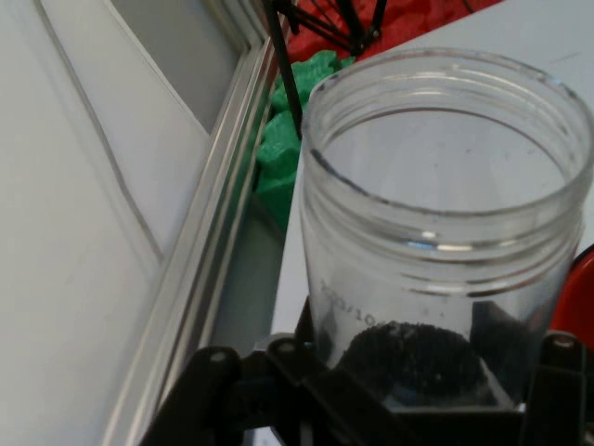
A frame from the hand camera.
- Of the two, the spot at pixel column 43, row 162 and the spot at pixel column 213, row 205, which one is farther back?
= spot at pixel column 213, row 205
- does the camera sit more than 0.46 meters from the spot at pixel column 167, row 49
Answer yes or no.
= Yes
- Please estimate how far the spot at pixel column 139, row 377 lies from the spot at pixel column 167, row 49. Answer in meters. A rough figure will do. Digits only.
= 0.51
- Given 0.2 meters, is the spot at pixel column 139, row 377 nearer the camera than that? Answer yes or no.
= No
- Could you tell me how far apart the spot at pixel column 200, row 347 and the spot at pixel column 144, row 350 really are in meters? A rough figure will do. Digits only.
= 0.06
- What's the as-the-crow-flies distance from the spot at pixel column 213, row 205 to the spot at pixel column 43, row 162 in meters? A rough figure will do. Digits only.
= 0.21
